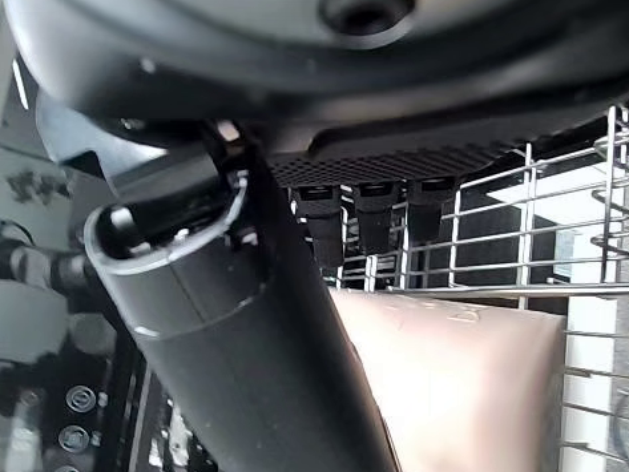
Input: How far does the spot at (x=92, y=52) lie from the point of view of this shot, in centimetres? Number only.
Output: 4.7
Input: How far off is the spot at (x=285, y=366) from whoever took this picture, in centimetres? Number only.
Output: 6.6
Input: What's the distance from my viewpoint to the spot at (x=303, y=412), in centimetres? Number only.
Output: 7.0
Input: The spot at (x=355, y=402) or the spot at (x=107, y=470), farther from camera?
Output: spot at (x=107, y=470)
Input: what depth is the spot at (x=189, y=404) at
[centimetres] Number only.
Output: 6.7
Input: Please tell me the depth of the spot at (x=287, y=351) as seen from the camera. [centimetres] Number only.
Output: 6.5
Input: What's the length of the vector from the spot at (x=107, y=470) to the spot at (x=355, y=402), in centimetres? Number only.
Output: 24.1
